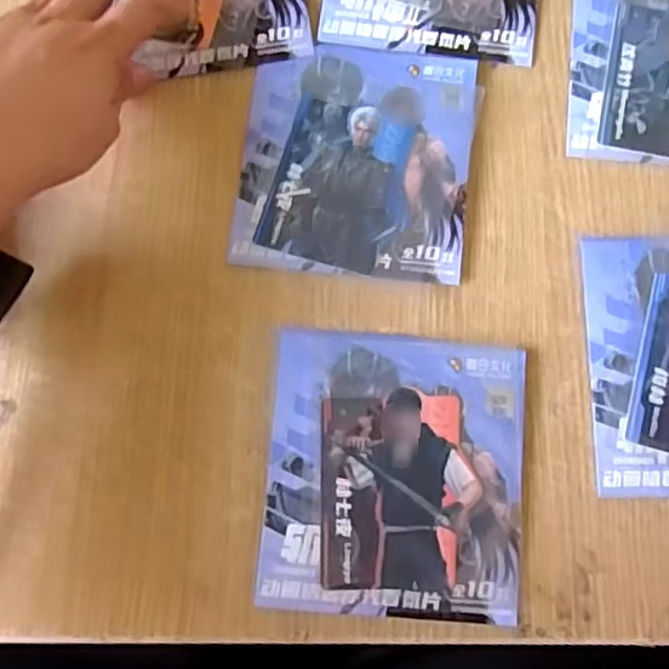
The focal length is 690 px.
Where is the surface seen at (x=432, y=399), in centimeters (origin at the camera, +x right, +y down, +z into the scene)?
(5.1, 3.3, 36.0)

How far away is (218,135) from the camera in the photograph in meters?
0.40

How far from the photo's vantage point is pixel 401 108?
15.12 inches

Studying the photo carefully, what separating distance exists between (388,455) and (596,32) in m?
0.27

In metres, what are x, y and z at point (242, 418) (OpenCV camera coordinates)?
(-0.047, 0.043, 0.376)

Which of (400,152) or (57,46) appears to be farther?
(400,152)

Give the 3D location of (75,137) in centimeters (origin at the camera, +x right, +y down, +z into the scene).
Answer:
(-12.3, -9.4, 33.2)

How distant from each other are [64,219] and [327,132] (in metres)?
0.15

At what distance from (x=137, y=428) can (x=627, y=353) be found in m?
0.26

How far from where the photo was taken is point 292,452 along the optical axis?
0.36 metres

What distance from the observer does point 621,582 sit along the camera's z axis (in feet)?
1.15

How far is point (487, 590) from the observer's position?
1.151 feet

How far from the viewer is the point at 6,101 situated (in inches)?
12.19

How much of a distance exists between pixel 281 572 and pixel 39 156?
0.752ft

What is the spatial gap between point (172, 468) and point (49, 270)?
12.8 centimetres

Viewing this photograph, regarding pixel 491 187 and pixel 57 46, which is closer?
pixel 57 46

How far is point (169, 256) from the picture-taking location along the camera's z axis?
0.39 m

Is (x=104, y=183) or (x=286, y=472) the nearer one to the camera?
(x=286, y=472)

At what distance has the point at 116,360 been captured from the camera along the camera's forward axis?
384 millimetres

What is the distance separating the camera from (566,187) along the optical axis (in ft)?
1.25

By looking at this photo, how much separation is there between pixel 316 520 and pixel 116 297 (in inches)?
6.31
